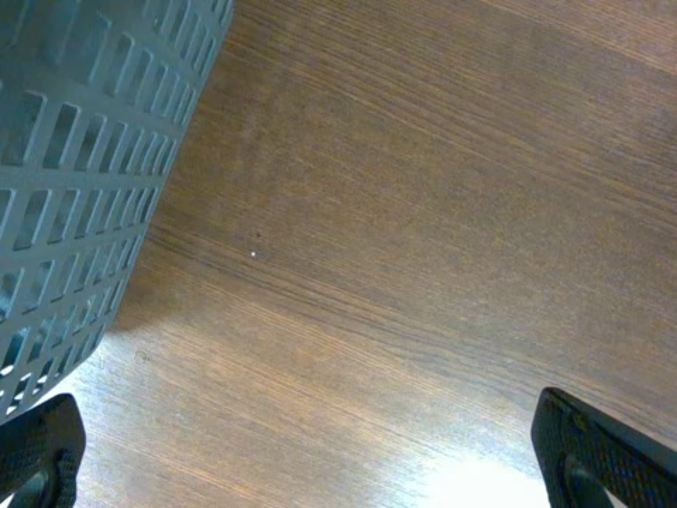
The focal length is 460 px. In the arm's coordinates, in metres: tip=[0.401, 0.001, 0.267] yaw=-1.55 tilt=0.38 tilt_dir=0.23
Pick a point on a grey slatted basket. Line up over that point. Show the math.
Grey slatted basket: at (30, 96)
Going straight down, the gripper lands at: (339, 270)
Offset right in the picture ≈ -0.100 m
Offset up in the picture ≈ 0.082 m
Picture right, in the arm's axes = (cos(yaw), sin(yaw)) = (cos(-1.55), sin(-1.55)) = (0.021, -1.000)
Picture up, in the arm's axes = (-sin(yaw), cos(yaw)) = (1.000, 0.021)
Move = offset right · picture right + offset up · picture up = -0.100 · (0.021, -1.000) + 0.082 · (1.000, 0.021) = (0.080, 0.102) m
New position = tip + move = (0.401, 0.001) + (0.080, 0.102) = (0.481, 0.103) m
Distance to move = √(0.080² + 0.102²) = 0.130 m
Already lined up (within 0.02 m)? 0.130 ≥ 0.02, so no
